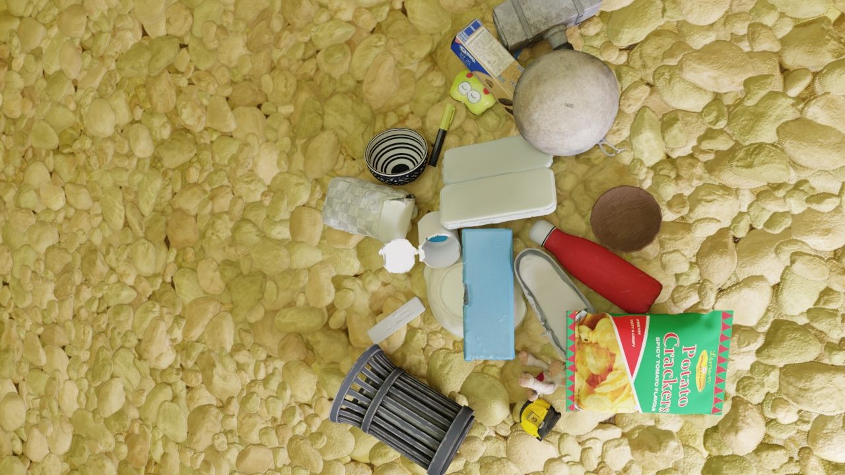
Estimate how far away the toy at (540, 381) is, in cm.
107.1
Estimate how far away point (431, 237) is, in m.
1.078
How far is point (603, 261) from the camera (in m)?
1.012
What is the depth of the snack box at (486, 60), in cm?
108.1
